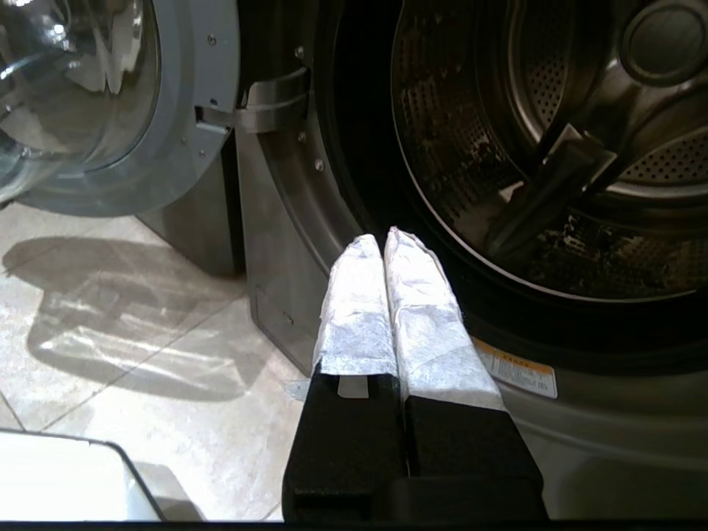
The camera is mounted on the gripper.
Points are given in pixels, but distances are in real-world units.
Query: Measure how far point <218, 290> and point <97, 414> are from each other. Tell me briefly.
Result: The straight-line distance between point <218, 290> and point <97, 414> is 30.5 cm.
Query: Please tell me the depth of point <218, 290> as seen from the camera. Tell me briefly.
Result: In camera coordinates, point <218, 290> has a depth of 94.4 cm.
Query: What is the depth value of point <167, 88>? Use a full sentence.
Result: From the look of it, point <167, 88> is 45.3 cm from the camera.
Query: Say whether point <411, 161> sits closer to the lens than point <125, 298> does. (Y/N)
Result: Y.
